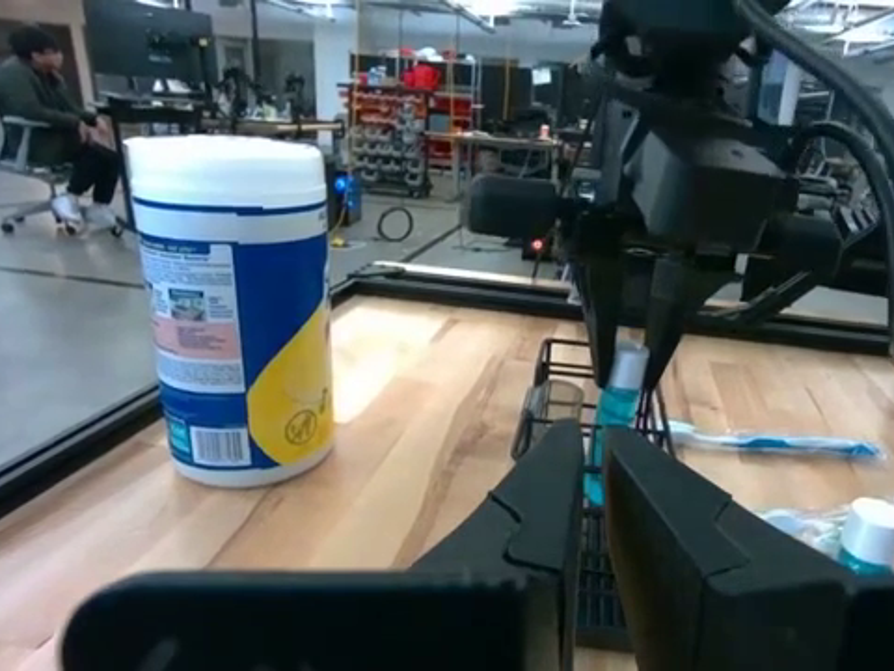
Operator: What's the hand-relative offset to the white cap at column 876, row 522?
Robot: Right by 18.2 centimetres, down by 15.7 centimetres and forward by 18.8 centimetres.
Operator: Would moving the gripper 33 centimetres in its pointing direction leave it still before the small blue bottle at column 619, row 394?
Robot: No.
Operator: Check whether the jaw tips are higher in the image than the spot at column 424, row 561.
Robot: Yes.
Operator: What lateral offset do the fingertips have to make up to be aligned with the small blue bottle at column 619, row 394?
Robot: Right by 3.3 centimetres.
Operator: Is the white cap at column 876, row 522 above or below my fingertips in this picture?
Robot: Below.
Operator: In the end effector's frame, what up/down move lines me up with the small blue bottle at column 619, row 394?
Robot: Down by 8.1 centimetres.
